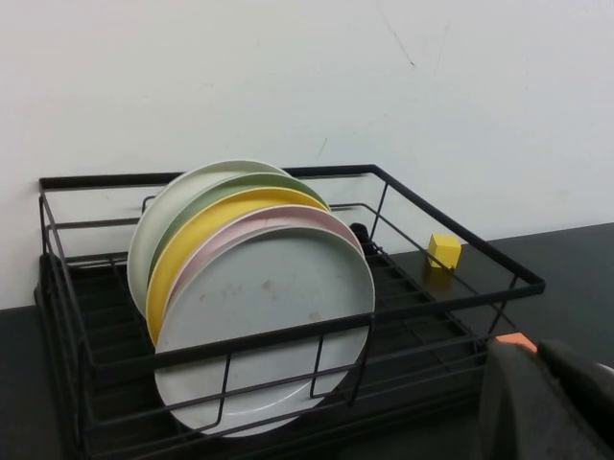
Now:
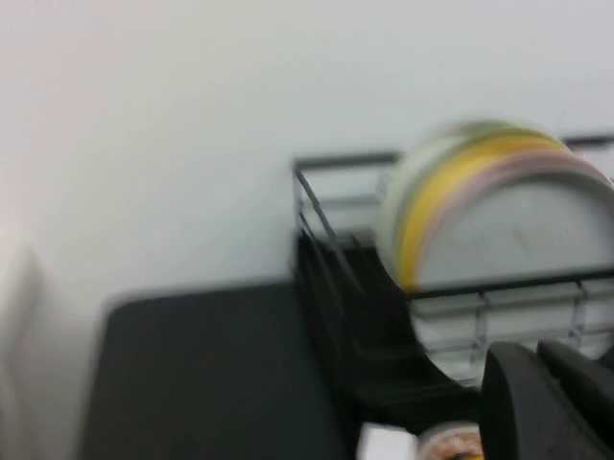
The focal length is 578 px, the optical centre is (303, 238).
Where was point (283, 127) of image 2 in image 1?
[26, 141]
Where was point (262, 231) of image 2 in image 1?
[0, 255]
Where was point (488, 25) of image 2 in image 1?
[256, 58]
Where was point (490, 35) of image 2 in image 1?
[258, 69]
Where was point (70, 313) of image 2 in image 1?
out of view
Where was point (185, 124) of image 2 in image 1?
out of view
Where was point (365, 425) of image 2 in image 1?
out of view
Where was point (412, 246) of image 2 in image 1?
[161, 298]
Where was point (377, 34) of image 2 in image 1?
[139, 52]
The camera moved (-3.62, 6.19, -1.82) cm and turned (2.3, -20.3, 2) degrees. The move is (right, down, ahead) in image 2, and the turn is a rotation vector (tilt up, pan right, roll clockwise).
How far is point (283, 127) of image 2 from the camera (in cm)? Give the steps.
Same point in image 1: (26, 141)
Lens distortion: small
Corrected for the turn = (26, 141) rotated by (-2.3, 20.3, -2) degrees = (248, 178)
Parallax in y = 178 - 127 = 51 px
Pixels from centre = 178 - 238 = -60 px
Depth = (focal length · move down - pixels from centre · move ahead) / parallax = (578 · 6.19 - (-60) · (-1.82)) / 51 = (3577.82 - 109.2) / 51 = 3468.62 / 51 = 68.0 cm
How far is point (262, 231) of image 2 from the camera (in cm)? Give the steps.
Same point in image 1: (0, 255)
Lens distortion: small
Corrected for the turn = (0, 255) rotated by (-2.3, 20.3, -2) degrees = (229, 282)
Parallax in y = 282 - 231 = 51 px
Pixels from centre = 282 - 238 = 44 px
Depth = (focal length · move down - pixels from centre · move ahead) / parallax = (578 · 6.19 - 44 · (-1.82)) / 51 = (3577.82 - (-80.08)) / 51 = 3657.9 / 51 = 71.7 cm
